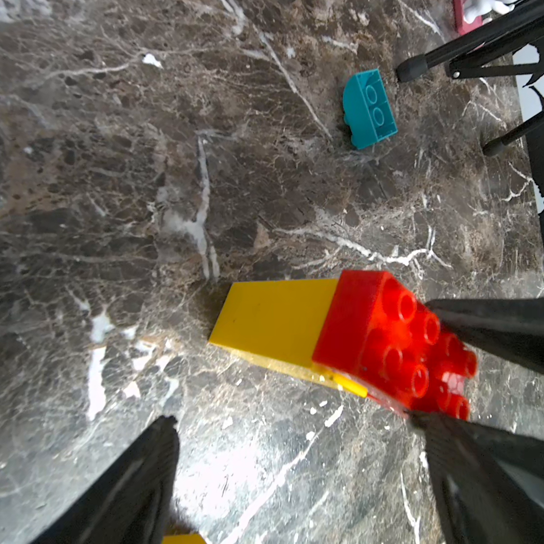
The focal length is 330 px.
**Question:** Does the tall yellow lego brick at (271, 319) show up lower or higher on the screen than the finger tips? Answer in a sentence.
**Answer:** The tall yellow lego brick at (271, 319) is higher in the photo.

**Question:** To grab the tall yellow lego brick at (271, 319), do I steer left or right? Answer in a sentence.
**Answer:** The tall yellow lego brick at (271, 319) is positioned to the gripper's left.

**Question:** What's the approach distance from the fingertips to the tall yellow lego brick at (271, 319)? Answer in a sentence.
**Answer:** In the pointing direction, the distance still to close between the jaws and the tall yellow lego brick at (271, 319) is 1.8 inches.

